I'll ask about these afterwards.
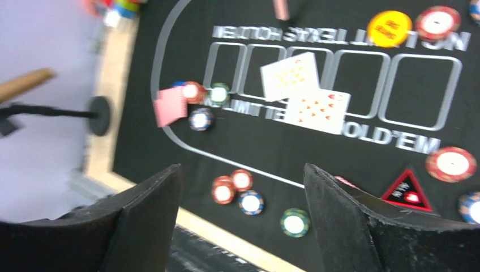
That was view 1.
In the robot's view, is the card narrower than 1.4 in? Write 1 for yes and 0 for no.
0

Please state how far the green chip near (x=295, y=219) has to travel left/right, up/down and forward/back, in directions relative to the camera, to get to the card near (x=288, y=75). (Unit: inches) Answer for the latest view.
0.3 in left / 9.1 in up / 0.9 in forward

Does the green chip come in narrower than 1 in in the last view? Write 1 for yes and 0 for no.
0

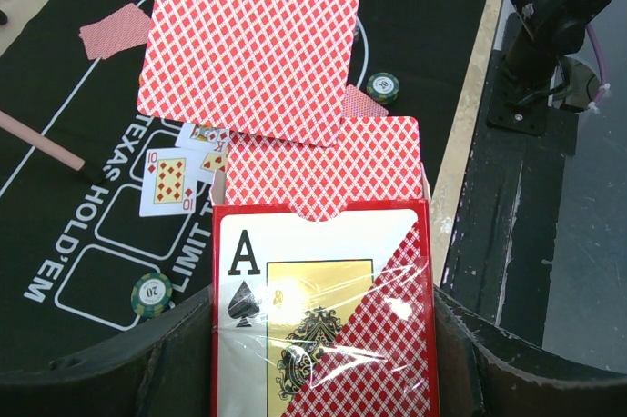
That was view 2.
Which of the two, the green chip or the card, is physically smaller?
the green chip

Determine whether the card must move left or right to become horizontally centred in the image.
right

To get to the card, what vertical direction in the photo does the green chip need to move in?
up

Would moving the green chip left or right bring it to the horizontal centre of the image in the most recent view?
right

